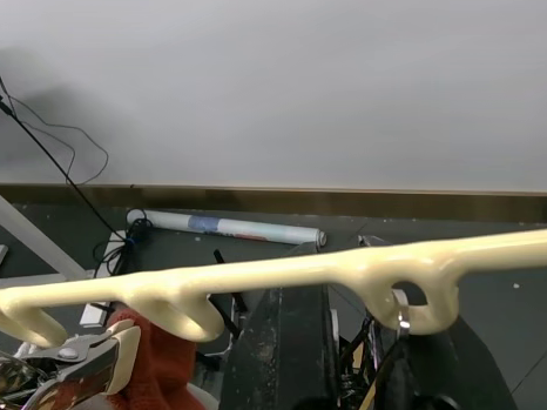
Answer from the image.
In this picture, how far from the camera is the metal clip near 403,314? Answer: 6.8 centimetres
In this picture, how far from the camera is the point at 269,343? Answer: 6.8 centimetres
In this picture, how far from the camera is the point at 404,349? Answer: 6.6 centimetres
In this picture, how far from the camera is the point at 385,391? Answer: 7.1 centimetres
In this picture, how far from the camera is the point at 202,295? Answer: 7.5 centimetres
In this picture, how far from the camera is the point at 392,228? Answer: 112.1 centimetres
dist the metal clip near 403,314 to the point at 202,295? Answer: 3.2 centimetres
